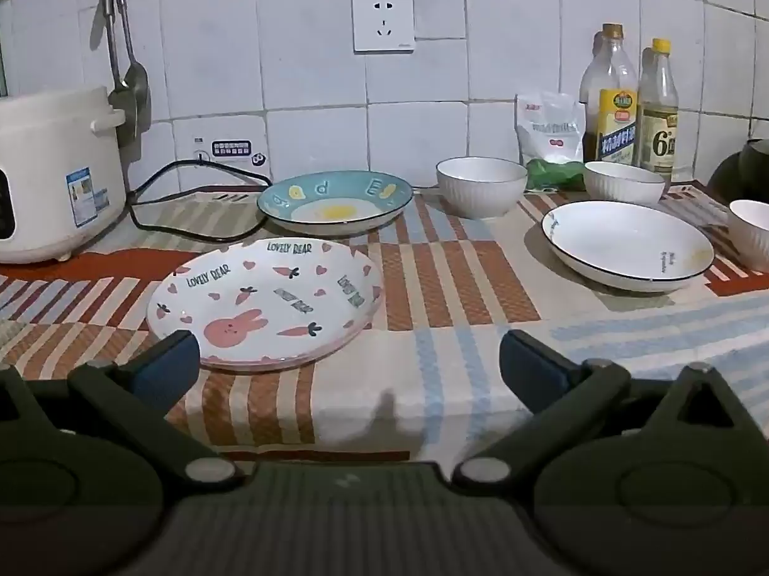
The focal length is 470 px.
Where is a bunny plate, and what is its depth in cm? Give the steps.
Position in the image: (267, 305)
Endpoints: (148, 322), (380, 289)
Span in the image = √((380 − 148)² + (322 − 289)²) = 234 px
Actual span ≈ 19.1 cm
Distance from the camera = focal length × actual span ÷ span in the image = 470 × 19.1 ÷ 234 = 38.4 cm
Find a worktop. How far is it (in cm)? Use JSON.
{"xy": [440, 371], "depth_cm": 32.0}
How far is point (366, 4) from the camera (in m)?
0.61
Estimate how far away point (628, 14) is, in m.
0.59
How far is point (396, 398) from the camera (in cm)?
30.3
